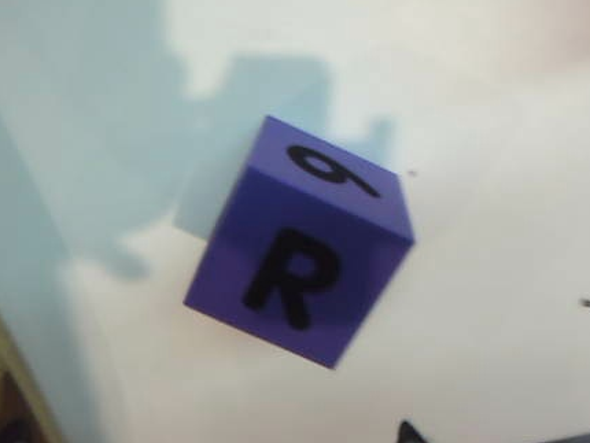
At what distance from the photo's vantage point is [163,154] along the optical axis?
21.9cm

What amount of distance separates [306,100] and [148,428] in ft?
0.536

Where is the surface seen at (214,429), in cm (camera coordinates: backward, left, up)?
(-27.4, 3.5, -9.0)

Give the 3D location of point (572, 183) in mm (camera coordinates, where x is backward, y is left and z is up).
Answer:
(-214, -93, 13)

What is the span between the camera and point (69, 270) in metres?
0.243

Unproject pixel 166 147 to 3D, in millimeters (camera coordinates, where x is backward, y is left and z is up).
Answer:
(-218, 45, 26)

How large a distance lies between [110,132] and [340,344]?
10.8 cm

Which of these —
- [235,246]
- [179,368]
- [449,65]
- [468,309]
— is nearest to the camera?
[235,246]

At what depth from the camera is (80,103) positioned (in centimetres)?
21.2

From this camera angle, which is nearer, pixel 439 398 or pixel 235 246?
pixel 235 246

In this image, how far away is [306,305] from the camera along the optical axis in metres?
0.183

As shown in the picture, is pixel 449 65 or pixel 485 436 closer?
pixel 449 65

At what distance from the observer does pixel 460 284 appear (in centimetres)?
23.4

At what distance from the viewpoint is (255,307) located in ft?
0.604

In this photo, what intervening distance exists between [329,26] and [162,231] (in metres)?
0.097

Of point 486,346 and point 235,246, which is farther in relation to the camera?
point 486,346

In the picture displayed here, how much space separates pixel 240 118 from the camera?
0.211m

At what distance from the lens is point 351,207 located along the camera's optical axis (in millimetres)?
172

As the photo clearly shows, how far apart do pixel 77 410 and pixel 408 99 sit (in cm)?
19.4

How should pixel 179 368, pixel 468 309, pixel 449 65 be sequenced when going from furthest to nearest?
pixel 179 368 → pixel 468 309 → pixel 449 65

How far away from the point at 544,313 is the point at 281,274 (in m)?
0.114

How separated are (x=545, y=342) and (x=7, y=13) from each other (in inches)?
8.87

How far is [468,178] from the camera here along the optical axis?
0.216 metres
